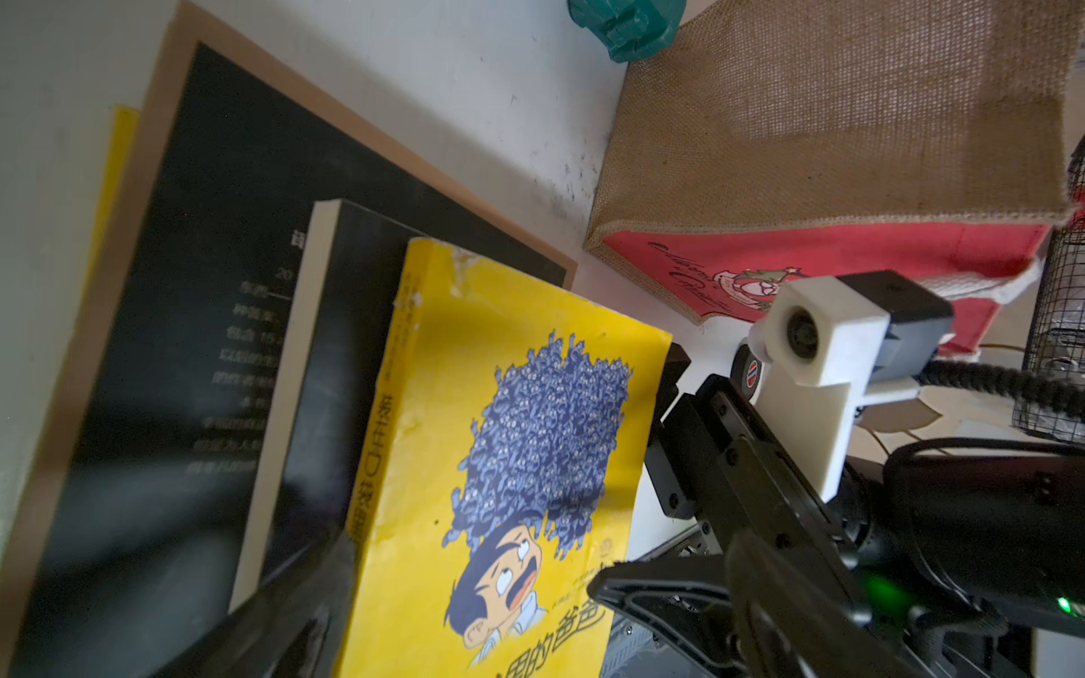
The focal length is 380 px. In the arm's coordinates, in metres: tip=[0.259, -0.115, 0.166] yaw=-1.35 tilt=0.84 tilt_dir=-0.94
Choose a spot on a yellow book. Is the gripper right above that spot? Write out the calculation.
Yellow book: pixel (510, 420)
Going straight down, the gripper lands at: (470, 500)
Gap right in the picture ≈ 0.017 m
Gap up in the picture ≈ 0.020 m
Picture right, in the arm's axes = (cos(yaw), sin(yaw)) = (cos(-1.35), sin(-1.35)) = (0.219, -0.976)
Picture up, in the arm's axes = (-sin(yaw), cos(yaw)) = (0.976, 0.219)
Move = gap right * picture right + gap up * picture up = 0.017 * (0.219, -0.976) + 0.020 * (0.976, 0.219) = (0.023, -0.012) m
Target = tip + move = (0.259, -0.115) + (0.023, -0.012) = (0.282, -0.127) m
Distance to move = sqrt(0.023^2 + (-0.012)^2) = 0.026 m
Lined up (within 0.02 m)? 0.026 >= 0.02, so no
